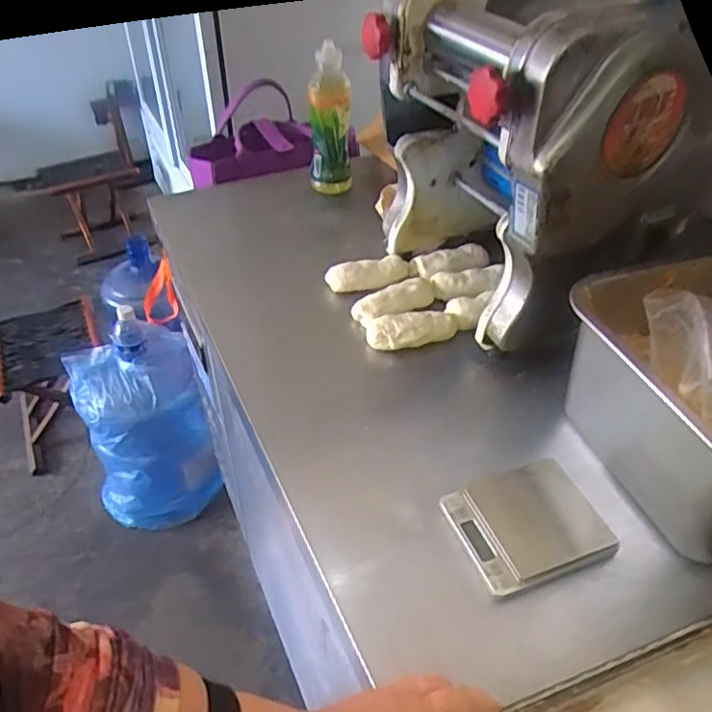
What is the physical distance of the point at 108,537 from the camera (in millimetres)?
1422

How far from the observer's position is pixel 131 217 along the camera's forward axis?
261.4 cm

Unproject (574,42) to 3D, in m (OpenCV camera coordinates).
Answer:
(0.177, -0.253, 0.504)

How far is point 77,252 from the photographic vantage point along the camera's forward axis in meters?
2.34

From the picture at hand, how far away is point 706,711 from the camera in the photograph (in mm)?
435

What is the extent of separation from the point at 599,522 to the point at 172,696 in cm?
38.3

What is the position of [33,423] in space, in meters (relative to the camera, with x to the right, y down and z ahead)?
(-0.836, 0.176, 1.611)

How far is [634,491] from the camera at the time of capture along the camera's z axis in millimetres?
585

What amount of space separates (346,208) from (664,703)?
31.18 inches

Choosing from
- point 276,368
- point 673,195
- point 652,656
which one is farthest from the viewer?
point 276,368

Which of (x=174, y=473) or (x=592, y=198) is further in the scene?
(x=174, y=473)

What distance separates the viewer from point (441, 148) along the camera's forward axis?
2.648ft

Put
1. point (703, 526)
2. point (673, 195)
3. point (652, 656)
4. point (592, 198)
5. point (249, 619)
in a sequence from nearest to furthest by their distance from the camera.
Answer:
1. point (652, 656)
2. point (703, 526)
3. point (592, 198)
4. point (673, 195)
5. point (249, 619)

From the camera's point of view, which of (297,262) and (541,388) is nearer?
(541,388)

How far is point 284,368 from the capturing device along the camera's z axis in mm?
915

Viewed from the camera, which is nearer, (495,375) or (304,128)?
(495,375)

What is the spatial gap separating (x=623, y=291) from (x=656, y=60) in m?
0.21

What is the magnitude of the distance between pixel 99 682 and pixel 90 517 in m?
1.26

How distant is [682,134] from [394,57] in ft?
1.06

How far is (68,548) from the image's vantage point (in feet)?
4.63

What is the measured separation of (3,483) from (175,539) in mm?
458

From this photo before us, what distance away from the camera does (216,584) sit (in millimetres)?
1348

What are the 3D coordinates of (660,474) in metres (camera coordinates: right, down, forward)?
(0.270, 0.105, 0.552)
